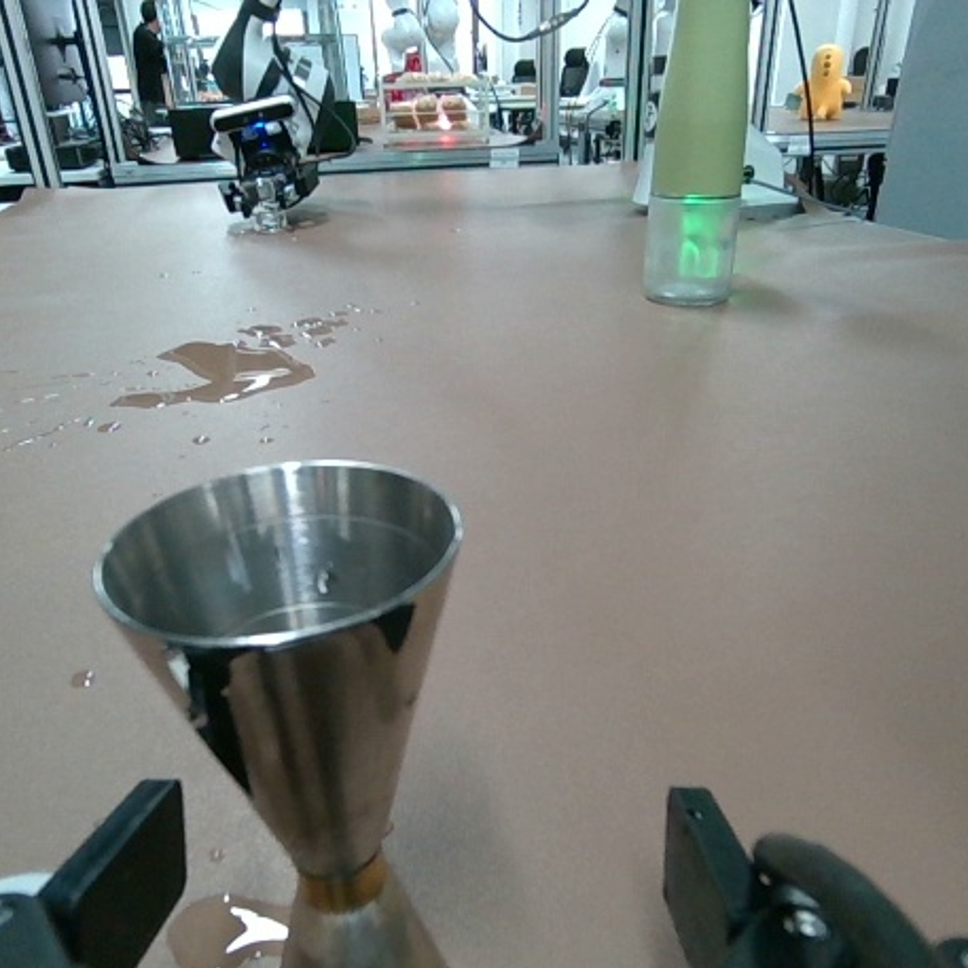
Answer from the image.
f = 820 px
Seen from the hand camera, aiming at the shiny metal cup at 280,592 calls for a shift up.
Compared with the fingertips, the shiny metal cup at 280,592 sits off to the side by 21 mm to the left.
